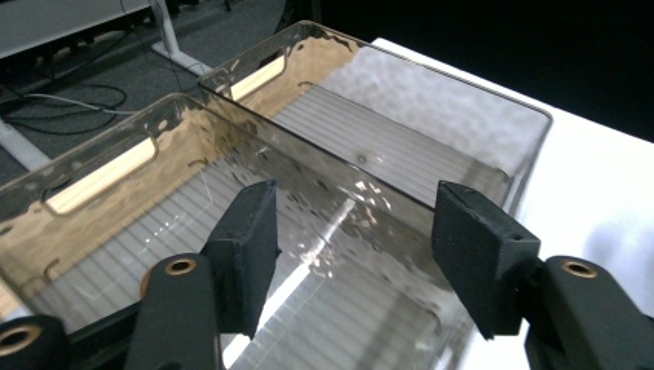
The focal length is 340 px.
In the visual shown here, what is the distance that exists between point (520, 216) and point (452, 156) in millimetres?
87

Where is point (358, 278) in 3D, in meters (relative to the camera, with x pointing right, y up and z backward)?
(0.024, -0.071, -0.256)

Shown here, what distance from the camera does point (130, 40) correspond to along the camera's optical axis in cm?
176.7

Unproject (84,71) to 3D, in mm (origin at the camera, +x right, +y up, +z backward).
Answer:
(-1152, 540, -1573)

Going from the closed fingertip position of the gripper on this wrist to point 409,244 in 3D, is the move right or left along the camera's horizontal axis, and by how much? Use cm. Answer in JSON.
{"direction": "right", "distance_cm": 4.6}

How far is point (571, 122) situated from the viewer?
382mm

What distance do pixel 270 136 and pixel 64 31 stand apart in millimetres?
1616

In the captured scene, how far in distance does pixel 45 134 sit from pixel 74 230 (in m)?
1.420

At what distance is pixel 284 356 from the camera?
22.0 centimetres

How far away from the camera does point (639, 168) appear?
339 mm

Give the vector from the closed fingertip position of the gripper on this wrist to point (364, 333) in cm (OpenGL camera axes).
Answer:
(1.6, -9.5, -11.7)

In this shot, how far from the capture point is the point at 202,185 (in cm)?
30.6

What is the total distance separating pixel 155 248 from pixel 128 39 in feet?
6.406

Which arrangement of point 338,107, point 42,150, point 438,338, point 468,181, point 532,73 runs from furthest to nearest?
point 42,150, point 532,73, point 338,107, point 468,181, point 438,338

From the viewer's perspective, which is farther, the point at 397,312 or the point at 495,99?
the point at 495,99

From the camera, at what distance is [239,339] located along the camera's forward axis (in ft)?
0.740

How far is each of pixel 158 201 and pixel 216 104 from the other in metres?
0.102

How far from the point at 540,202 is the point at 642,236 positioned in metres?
0.083

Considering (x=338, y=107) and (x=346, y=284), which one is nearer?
(x=346, y=284)

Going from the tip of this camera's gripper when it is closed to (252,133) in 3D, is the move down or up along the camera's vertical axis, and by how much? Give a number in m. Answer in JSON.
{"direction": "up", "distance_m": 0.047}

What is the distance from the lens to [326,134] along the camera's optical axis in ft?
1.179

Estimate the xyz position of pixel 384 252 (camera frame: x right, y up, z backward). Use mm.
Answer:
(42, -49, -247)

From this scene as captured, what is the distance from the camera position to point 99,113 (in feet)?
4.602

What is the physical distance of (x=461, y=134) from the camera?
337 millimetres

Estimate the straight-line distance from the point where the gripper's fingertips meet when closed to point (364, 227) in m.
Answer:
0.133

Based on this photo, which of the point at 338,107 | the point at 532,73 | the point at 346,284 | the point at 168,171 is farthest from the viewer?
the point at 532,73

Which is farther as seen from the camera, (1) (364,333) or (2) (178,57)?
(2) (178,57)
